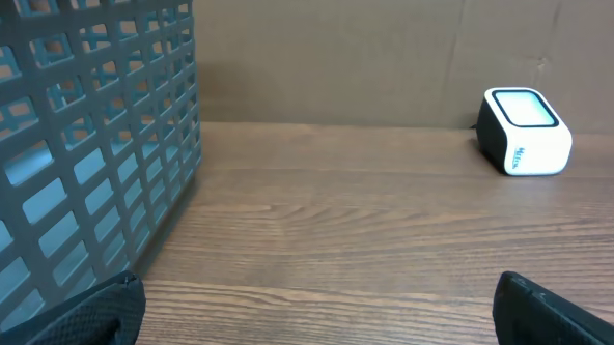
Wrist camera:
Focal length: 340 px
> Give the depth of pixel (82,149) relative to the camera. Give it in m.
Looks like 0.200 metres.
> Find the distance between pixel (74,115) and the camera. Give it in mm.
Looks like 191 millimetres.
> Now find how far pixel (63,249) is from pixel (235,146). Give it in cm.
Close to 36.9 centimetres.
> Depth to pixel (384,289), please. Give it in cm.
Close to 30.1 centimetres.
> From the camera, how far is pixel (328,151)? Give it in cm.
It's roughly 53.2 centimetres from the lens.
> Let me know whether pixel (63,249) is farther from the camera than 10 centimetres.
yep
